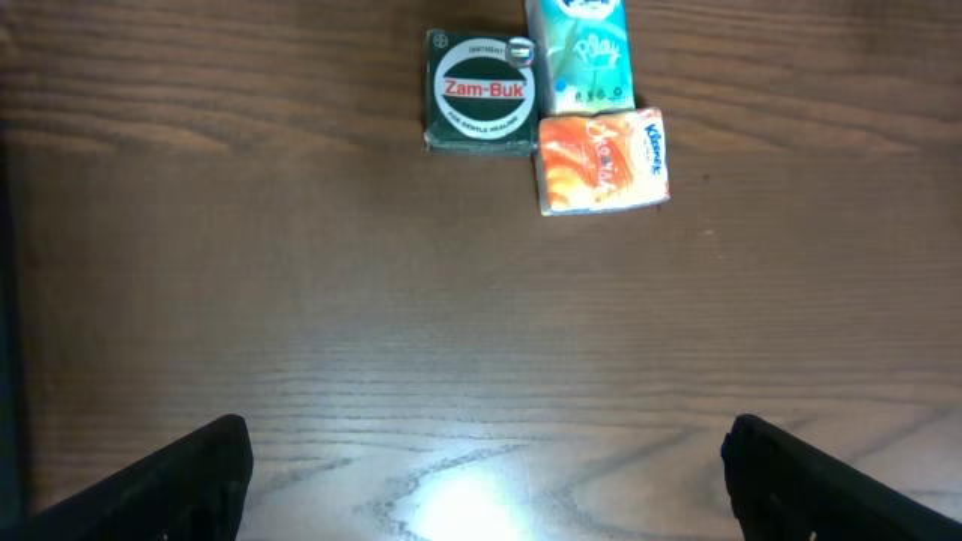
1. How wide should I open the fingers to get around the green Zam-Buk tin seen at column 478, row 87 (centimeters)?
6 cm
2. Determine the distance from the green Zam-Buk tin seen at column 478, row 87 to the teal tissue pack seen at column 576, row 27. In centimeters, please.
Roughly 6 cm in a straight line.
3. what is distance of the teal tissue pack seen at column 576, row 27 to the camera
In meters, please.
Somewhere near 0.27 m.
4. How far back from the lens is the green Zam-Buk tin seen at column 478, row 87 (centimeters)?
About 27 cm from the camera.
